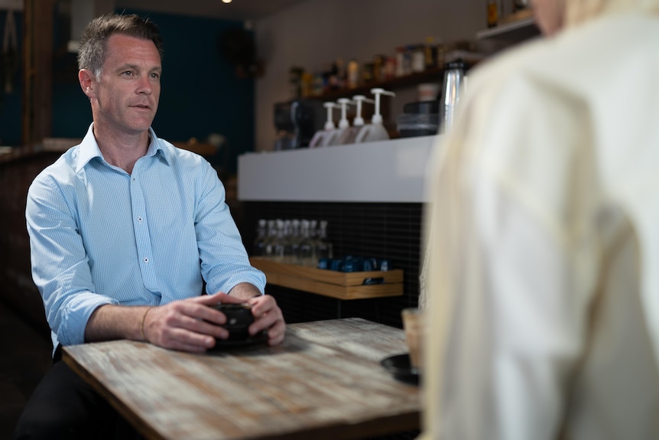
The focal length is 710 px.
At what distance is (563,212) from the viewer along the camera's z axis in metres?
0.65

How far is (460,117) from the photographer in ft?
2.31

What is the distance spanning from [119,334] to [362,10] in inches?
224

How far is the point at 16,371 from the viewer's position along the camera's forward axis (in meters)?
3.87

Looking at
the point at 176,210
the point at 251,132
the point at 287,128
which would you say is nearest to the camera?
the point at 176,210

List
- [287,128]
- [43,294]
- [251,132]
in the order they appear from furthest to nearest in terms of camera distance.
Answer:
1. [251,132]
2. [287,128]
3. [43,294]

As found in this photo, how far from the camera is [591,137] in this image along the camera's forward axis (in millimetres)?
648

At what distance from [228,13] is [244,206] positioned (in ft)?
14.5

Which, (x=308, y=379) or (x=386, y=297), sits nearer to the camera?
(x=308, y=379)

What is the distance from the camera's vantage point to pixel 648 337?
0.68 metres

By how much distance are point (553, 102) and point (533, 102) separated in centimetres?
2

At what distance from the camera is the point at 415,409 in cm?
95

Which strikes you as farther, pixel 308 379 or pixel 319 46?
pixel 319 46

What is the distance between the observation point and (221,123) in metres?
8.23

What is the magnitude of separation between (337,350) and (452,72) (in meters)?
1.51

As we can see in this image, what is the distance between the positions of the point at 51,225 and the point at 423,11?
4731 millimetres

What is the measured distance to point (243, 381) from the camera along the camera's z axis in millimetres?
1076

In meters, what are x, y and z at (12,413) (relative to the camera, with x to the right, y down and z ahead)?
(-1.40, 0.86, 3.13)

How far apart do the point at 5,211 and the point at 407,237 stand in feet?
14.3

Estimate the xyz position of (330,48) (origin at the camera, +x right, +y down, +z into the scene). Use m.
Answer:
(0.01, -1.72, 7.11)

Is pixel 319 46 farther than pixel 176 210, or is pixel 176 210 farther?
pixel 319 46

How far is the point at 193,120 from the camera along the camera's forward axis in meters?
8.08

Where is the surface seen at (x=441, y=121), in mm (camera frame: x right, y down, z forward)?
(420, -370, 2650)
